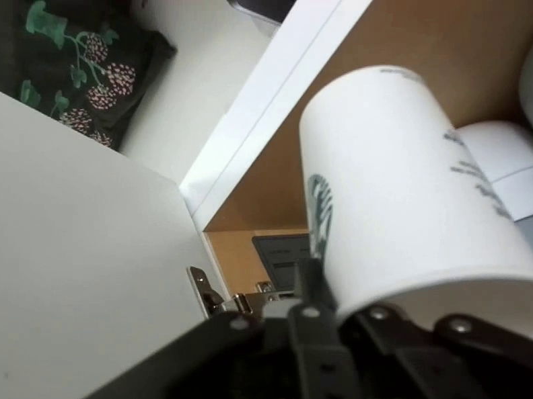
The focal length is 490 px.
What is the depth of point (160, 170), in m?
1.183
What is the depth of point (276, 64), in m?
0.323
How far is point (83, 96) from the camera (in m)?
1.135
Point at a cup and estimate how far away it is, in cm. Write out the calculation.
Position in the image: (412, 195)
Opposite edges: (328, 285), (484, 175)
Apparent size = √((484 − 328)² + (285 − 175)²) = 191 px
True size ≈ 6.0 cm
Distance = focal length × true size / apparent size = 490 × 6.0 / 191 = 15.4 cm
